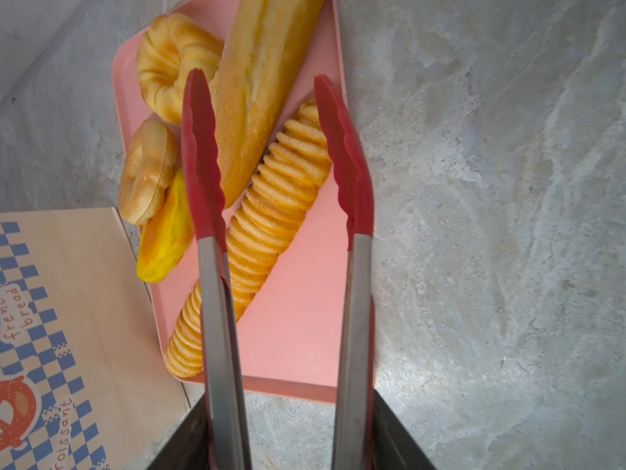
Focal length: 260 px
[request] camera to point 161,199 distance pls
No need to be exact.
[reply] About 25 cm from the camera.
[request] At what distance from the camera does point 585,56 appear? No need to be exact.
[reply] Looks like 18 cm.
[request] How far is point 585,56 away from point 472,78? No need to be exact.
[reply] About 6 cm.
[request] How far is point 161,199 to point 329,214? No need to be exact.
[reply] It's about 16 cm.
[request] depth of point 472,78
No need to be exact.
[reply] The depth is 20 cm.
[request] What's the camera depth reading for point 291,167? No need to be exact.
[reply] About 22 cm from the camera.
